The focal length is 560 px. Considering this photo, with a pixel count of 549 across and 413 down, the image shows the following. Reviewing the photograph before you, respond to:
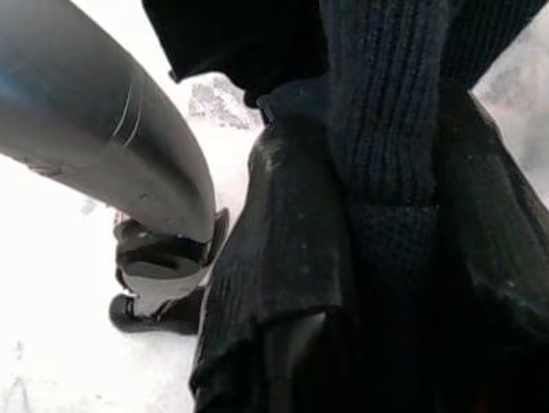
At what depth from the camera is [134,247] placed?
0.463 meters

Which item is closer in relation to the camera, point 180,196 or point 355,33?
point 355,33

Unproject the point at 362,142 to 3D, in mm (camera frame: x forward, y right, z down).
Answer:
(64, 10, -7)

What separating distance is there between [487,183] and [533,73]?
89.4cm

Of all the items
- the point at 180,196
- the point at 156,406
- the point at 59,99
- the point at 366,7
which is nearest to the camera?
the point at 366,7

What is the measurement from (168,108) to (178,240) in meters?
0.127

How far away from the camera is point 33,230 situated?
88.9cm

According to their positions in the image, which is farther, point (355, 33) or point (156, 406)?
point (156, 406)

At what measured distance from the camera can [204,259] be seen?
1.624 ft

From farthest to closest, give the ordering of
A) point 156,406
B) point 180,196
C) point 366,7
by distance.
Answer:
point 156,406 > point 180,196 > point 366,7

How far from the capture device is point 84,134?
1.056 ft

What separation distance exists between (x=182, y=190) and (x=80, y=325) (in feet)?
1.635

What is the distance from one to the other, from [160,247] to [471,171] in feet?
1.356

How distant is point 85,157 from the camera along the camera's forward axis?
337 millimetres

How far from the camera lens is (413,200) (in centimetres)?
6.4

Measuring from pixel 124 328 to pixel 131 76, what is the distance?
0.516 m

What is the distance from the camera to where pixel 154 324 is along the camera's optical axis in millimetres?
754

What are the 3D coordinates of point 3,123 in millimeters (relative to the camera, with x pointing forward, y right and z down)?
(301, -141, -44)

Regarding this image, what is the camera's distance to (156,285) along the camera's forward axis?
51.1 centimetres

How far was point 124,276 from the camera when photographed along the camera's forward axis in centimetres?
50.2

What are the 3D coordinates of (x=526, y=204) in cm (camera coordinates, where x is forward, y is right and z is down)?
(6.1, 2.8, 0.0)

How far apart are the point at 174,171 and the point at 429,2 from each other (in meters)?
0.336
